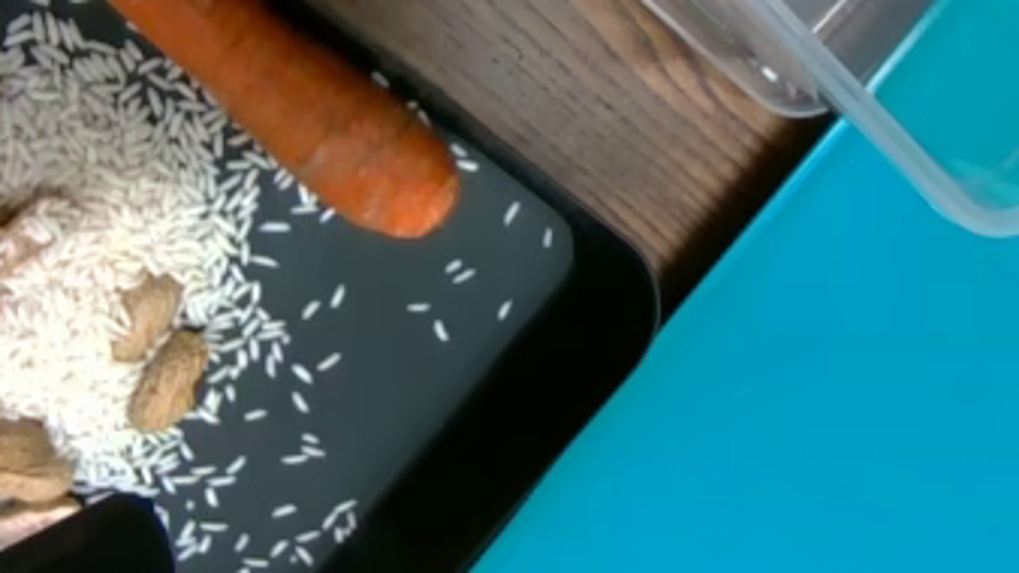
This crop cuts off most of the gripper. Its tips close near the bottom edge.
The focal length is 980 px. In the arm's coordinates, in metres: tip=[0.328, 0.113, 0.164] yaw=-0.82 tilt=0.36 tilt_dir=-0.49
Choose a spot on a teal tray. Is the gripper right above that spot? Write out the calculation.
Teal tray: pixel (794, 562)
Going straight down, the gripper lands at: (424, 149)
Error right in the picture ≈ 0.120 m
Error up in the picture ≈ -0.168 m
Picture right, in the arm's axes = (cos(yaw), sin(yaw)) = (cos(-0.82), sin(-0.82)) = (0.682, -0.731)
Picture up, in the arm's axes = (-sin(yaw), cos(yaw)) = (0.731, 0.682)
Move = error right × picture right + error up × picture up = 0.120 × (0.682, -0.731) + (-0.168) × (0.731, 0.682) = (-0.041, -0.202) m
Goal = tip + move = (0.328, 0.113) + (-0.041, -0.202) = (0.287, -0.089) m
Length of the move = √((-0.041)² + (-0.202)²) = 0.206 m
Lined up (within 0.02 m)? 0.206 ≥ 0.02, so no
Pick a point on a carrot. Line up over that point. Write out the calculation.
Carrot: pixel (318, 113)
Going straight down, the gripper lands at: (424, 149)
Error right in the picture ≈ -0.022 m
Error up in the picture ≈ 0.010 m
Picture right, in the arm's axes = (cos(yaw), sin(yaw)) = (cos(-0.82), sin(-0.82)) = (0.682, -0.731)
Picture up, in the arm's axes = (-sin(yaw), cos(yaw)) = (0.731, 0.682)
Move = error right × picture right + error up × picture up = -0.022 × (0.682, -0.731) + 0.010 × (0.731, 0.682) = (-0.008, 0.023) m
Goal = tip + move = (0.328, 0.113) + (-0.008, 0.023) = (0.320, 0.136) m
Length of the move = √((-0.008)² + 0.023²) = 0.024 m
Lined up to begin with (within 0.02 m)? 0.024 ≥ 0.02, so no
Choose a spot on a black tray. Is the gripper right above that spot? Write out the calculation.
Black tray: pixel (444, 474)
Going straight down, the gripper lands at: (424, 149)
Error right in the picture ≈ 0.003 m
Error up in the picture ≈ -0.102 m
Picture right, in the arm's axes = (cos(yaw), sin(yaw)) = (cos(-0.82), sin(-0.82)) = (0.682, -0.731)
Picture up, in the arm's axes = (-sin(yaw), cos(yaw)) = (0.731, 0.682)
Move = error right × picture right + error up × picture up = 0.003 × (0.682, -0.731) + (-0.102) × (0.731, 0.682) = (-0.073, -0.072) m
Goal = tip + move = (0.328, 0.113) + (-0.073, -0.072) = (0.255, 0.041) m
Length of the move = √((-0.073)² + (-0.072)²) = 0.103 m
Lined up (within 0.02 m)? 0.103 ≥ 0.02, so no
